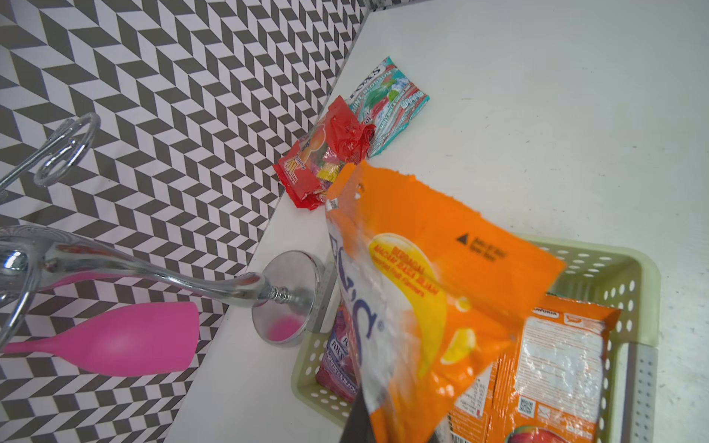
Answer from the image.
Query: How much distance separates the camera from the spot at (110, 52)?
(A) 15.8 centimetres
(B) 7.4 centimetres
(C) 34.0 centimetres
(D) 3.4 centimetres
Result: (C) 34.0 centimetres
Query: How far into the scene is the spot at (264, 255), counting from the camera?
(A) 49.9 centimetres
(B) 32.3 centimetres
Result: (A) 49.9 centimetres
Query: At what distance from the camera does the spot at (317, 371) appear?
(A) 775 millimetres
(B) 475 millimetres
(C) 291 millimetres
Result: (C) 291 millimetres
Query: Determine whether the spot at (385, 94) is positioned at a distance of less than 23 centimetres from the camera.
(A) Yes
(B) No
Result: (B) No
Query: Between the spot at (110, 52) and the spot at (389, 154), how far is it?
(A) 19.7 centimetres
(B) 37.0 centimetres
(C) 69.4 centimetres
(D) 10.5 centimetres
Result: (B) 37.0 centimetres
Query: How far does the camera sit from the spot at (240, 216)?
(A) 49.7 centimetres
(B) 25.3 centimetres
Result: (A) 49.7 centimetres
